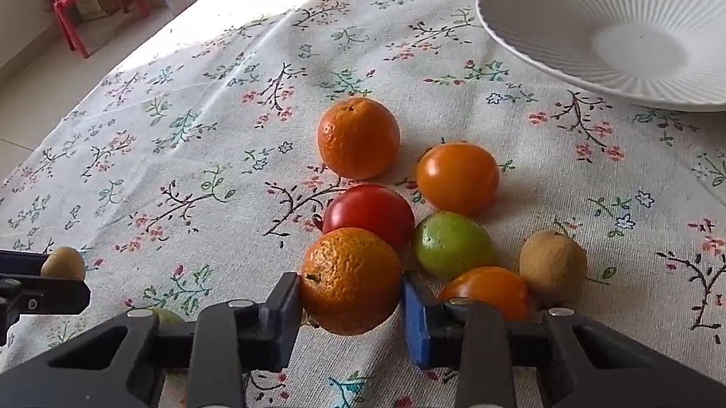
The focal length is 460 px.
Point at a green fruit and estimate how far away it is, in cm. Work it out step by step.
Position in the image: (451, 245)
Edge pixels: (416, 256), (486, 231)
Span in pixels = √((486 - 416)² + (256 - 231)²) = 74 px
True span ≈ 2.9 cm
Distance from the camera = focal length × true span / span in pixels = 460 × 2.9 / 74 = 18.0 cm
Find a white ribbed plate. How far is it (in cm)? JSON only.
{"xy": [657, 28], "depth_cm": 25.1}
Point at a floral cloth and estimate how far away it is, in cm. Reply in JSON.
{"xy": [186, 181], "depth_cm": 27.8}
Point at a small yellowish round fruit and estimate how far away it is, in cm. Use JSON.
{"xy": [550, 262], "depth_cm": 14.7}
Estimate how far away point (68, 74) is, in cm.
154.7
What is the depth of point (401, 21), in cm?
34.3
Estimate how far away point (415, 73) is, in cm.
28.5
